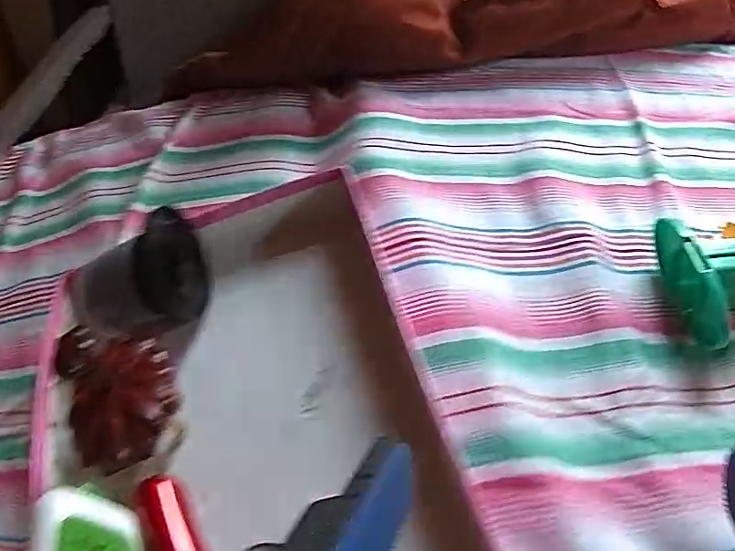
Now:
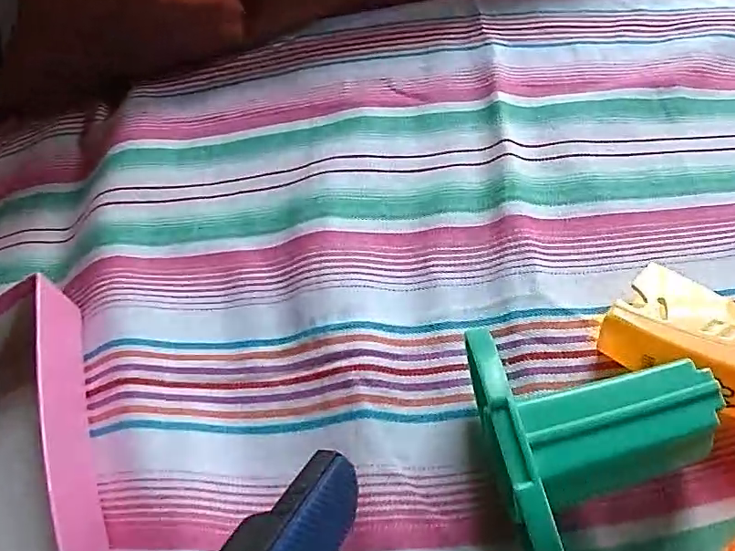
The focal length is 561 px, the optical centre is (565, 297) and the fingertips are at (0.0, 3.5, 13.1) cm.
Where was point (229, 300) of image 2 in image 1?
[484, 207]
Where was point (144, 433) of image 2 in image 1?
[442, 267]
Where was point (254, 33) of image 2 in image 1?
[466, 59]
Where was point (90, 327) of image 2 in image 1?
[376, 213]
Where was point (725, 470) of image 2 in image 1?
out of view
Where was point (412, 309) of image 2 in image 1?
[609, 221]
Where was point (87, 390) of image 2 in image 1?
[384, 246]
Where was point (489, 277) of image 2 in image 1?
[652, 210]
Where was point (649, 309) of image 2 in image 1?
out of view
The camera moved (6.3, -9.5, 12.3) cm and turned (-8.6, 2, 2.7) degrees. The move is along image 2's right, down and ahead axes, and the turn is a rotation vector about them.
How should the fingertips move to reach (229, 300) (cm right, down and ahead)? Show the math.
Same point in image 1: (484, 207)
Lens distortion: too large to triangulate
Depth by eye ≈ 17.6 cm
Right of the camera ≈ -12.1 cm
Down from the camera ≈ 0.1 cm
Offset = (right, down, depth) − fingertips = (-12.1, 0.1, 17.6) − (0.0, 3.5, 13.1) = (-12.1, -3.4, 4.5) cm
Between the fingers? no
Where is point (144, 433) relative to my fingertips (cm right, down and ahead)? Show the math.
Same point in image 1: (442, 267)
Lens distortion: too large to triangulate
Depth by eye ≈ 14.0 cm
Right of the camera ≈ -13.7 cm
Down from the camera ≈ 4.4 cm
Offset = (right, down, depth) − fingertips = (-13.7, 4.4, 14.0) − (0.0, 3.5, 13.1) = (-13.7, 0.9, 0.9) cm
Between the fingers? no
